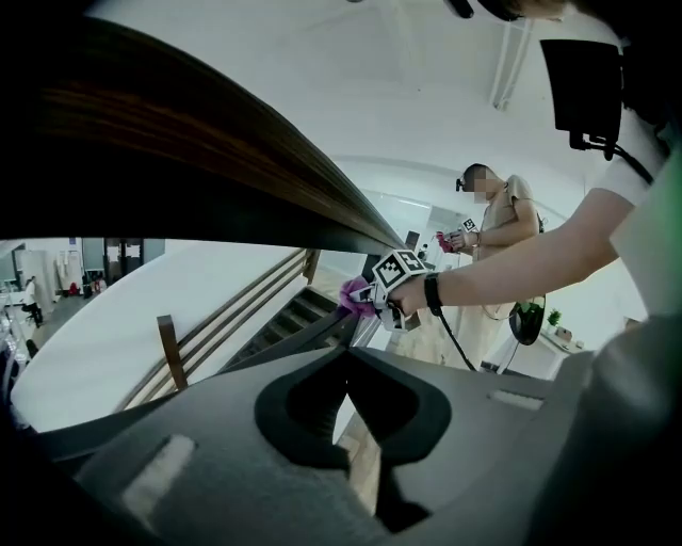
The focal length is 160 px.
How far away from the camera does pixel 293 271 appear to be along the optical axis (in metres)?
2.369

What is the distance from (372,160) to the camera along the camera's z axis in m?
1.985

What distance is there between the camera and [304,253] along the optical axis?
2.464 meters

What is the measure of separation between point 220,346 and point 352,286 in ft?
6.569

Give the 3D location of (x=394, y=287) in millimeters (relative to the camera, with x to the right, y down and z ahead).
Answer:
(104, 35, 309)

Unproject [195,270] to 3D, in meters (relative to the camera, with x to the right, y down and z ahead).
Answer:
(-1.343, 0.004, 1.169)

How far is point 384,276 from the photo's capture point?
32.4 centimetres

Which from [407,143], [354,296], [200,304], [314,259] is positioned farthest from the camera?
[314,259]

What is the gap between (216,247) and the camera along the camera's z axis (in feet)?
4.281

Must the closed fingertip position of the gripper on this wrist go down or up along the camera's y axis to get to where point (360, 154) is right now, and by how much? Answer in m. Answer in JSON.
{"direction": "up", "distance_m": 1.666}

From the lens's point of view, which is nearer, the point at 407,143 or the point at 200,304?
the point at 200,304

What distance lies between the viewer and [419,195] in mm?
3134

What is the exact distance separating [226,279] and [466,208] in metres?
4.278

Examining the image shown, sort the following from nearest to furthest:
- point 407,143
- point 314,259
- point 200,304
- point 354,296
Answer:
point 354,296, point 200,304, point 407,143, point 314,259

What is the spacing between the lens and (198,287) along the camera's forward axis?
1227mm

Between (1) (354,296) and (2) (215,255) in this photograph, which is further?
(2) (215,255)

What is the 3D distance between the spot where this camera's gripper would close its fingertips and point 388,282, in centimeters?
22.6

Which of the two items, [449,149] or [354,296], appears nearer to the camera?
[354,296]

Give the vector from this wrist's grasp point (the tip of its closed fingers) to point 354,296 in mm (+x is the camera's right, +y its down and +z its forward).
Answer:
(23, 18, 310)

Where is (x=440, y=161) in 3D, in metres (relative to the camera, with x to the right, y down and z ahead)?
(1.163, -1.288, 1.521)

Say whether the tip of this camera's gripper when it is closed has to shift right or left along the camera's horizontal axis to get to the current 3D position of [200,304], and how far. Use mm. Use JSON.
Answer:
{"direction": "left", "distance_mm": 1411}

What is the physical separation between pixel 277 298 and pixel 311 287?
0.602 metres

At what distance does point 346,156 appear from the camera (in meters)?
2.093

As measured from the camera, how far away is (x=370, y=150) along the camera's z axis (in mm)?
1891

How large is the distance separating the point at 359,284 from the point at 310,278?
7.651 feet

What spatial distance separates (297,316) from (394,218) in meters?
3.061

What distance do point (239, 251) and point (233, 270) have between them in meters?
0.214
